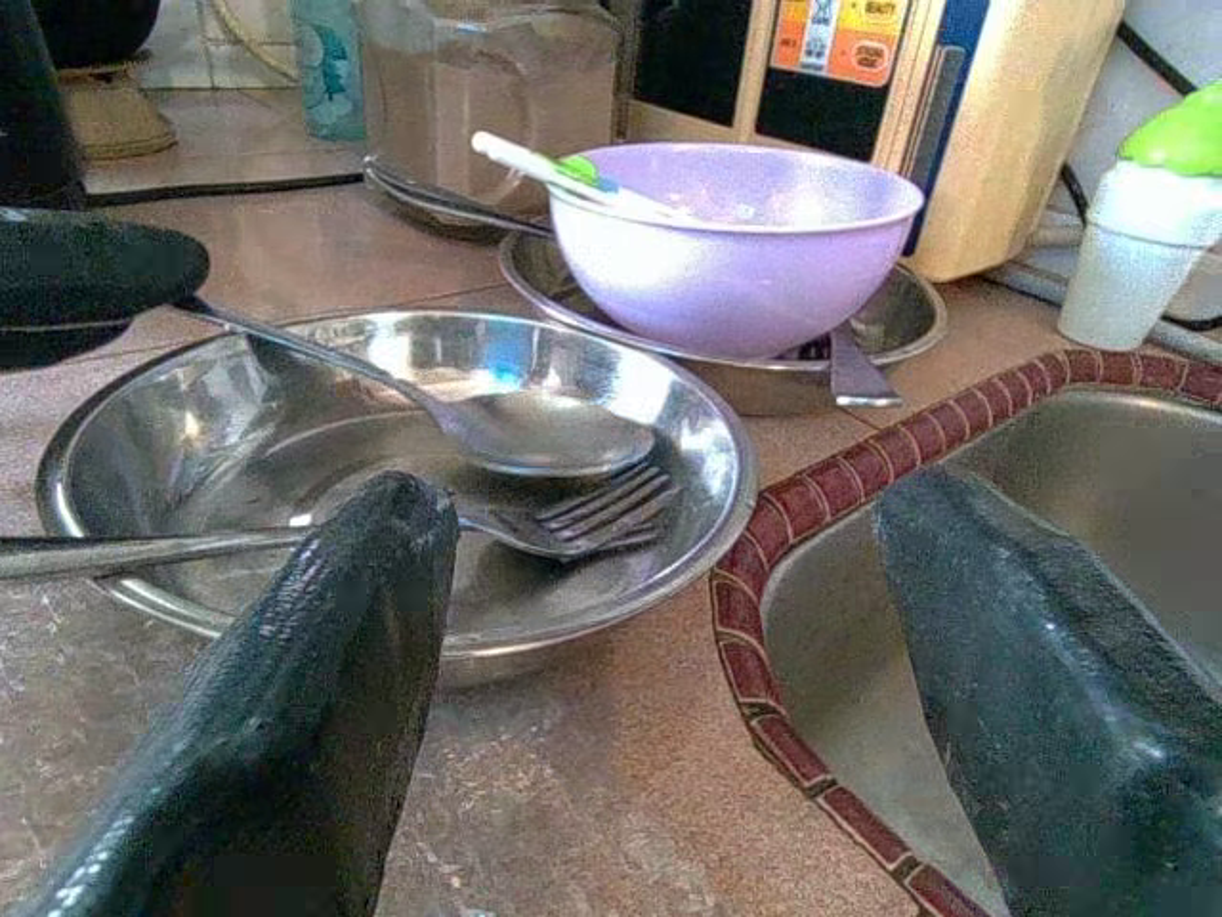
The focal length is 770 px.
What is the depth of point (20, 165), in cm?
32.0
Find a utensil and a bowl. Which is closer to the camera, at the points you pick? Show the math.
Utensil: at (608, 516), depth ≈ 20.6 cm
Bowl: at (795, 234), depth ≈ 23.8 cm
Depths: 20.6 < 23.8
Closer: utensil
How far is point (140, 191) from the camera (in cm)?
42.2
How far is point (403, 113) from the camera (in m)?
0.388
